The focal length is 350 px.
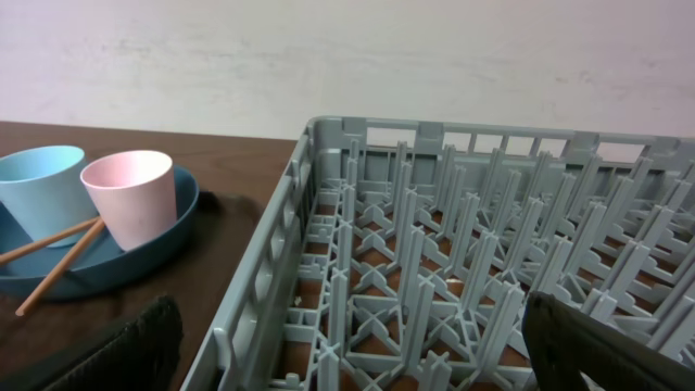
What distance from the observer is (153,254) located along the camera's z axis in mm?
309

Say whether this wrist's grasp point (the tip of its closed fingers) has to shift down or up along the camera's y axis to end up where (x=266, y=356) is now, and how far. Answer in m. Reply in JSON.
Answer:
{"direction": "down", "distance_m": 0.073}

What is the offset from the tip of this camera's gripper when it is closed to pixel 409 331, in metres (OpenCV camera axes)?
(0.044, 0.057, 0.140)

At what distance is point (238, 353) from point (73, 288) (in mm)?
186

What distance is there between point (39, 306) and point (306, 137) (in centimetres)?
28.0

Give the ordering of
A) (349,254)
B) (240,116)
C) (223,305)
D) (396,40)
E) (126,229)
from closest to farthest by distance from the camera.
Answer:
(223,305) → (349,254) → (126,229) → (396,40) → (240,116)

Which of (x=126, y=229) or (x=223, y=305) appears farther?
(x=126, y=229)

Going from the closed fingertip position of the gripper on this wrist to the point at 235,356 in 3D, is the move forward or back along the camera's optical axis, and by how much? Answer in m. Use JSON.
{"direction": "forward", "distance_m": 0.083}

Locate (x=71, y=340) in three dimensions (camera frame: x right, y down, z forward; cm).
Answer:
(-20.9, 11.2, 26.6)

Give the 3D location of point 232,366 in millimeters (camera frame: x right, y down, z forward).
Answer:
(-56, 88, 178)

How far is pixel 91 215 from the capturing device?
347 mm

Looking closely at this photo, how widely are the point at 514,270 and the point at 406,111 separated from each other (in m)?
0.332

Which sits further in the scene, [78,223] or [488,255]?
[78,223]

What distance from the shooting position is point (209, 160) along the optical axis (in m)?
0.543

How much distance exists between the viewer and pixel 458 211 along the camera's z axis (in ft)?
1.295

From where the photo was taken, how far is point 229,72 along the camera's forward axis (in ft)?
1.891

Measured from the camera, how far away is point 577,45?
50.9 centimetres

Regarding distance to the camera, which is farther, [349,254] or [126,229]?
[126,229]

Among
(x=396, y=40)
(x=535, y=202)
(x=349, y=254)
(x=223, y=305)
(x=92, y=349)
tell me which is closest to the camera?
(x=92, y=349)

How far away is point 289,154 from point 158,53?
273 mm

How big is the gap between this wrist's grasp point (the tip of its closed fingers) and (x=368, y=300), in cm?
20.6

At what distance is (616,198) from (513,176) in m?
0.133

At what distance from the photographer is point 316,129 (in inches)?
16.93

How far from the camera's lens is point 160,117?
2.064ft

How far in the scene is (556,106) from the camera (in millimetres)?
555

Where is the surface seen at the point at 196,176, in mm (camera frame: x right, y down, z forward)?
(-209, -24, 497)

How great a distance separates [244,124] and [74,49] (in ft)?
0.990
